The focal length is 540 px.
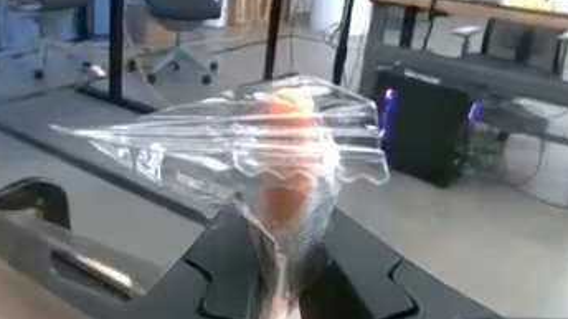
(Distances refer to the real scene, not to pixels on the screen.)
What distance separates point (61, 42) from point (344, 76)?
195.9 cm

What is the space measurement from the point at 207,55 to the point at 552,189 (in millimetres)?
2413

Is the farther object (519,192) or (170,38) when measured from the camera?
(170,38)

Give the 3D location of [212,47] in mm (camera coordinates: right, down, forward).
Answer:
(-568, -883, 4122)

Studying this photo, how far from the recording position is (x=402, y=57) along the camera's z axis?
103.33 inches

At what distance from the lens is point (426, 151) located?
2476 mm

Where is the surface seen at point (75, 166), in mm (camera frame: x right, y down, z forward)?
(-899, 29, 2230)

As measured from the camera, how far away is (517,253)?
6.780ft

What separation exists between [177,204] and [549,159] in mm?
1973

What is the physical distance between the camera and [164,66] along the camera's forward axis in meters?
3.556

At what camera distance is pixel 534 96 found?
2462mm

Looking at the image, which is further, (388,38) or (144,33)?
(144,33)

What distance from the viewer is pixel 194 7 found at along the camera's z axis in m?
3.253

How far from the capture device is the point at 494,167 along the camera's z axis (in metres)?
2.639

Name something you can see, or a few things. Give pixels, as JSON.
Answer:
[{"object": "wrapped toothbrush", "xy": [289, 177]}]

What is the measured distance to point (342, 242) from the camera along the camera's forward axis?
8.3cm

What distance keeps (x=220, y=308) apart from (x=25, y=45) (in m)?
3.864

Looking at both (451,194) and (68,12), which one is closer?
(451,194)
